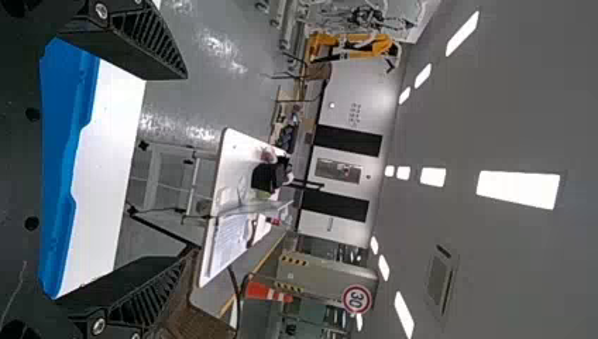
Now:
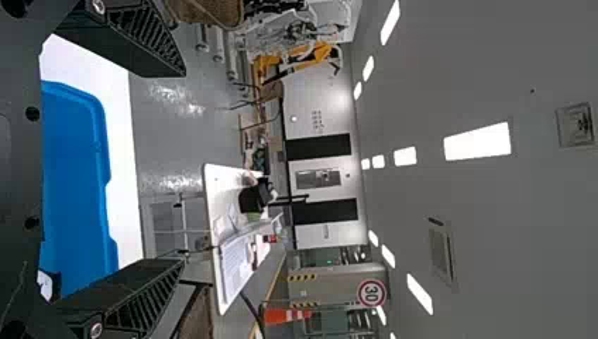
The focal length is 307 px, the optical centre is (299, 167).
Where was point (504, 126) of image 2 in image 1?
[555, 179]
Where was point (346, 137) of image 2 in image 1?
[378, 139]
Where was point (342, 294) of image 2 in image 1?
[326, 289]
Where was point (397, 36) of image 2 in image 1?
[463, 51]
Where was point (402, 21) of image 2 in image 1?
[474, 38]
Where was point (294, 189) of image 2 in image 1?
[311, 175]
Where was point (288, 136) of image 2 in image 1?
[321, 121]
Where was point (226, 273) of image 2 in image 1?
[217, 246]
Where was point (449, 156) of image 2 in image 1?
[480, 190]
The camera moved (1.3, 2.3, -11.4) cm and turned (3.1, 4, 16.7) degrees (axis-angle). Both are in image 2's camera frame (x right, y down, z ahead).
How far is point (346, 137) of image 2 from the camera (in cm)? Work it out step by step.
Same point in image 1: (378, 139)
Lens distortion: small
With the camera's turn undone = (378, 139) rotated by (-3.1, -4, -16.7) degrees = (347, 138)
Parallax in x = 347 - 346 = 1 px, too small to triangulate
Depth by eye ≈ 882.0 cm
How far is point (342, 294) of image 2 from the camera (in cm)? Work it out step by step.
Same point in image 1: (326, 289)
Lens distortion: small
With the camera's turn undone = (326, 289) rotated by (-3.1, -4, -16.7) degrees = (342, 297)
Parallax in y = 297 - 294 = 3 px, too small to triangulate
Depth by eye ≈ 752.6 cm
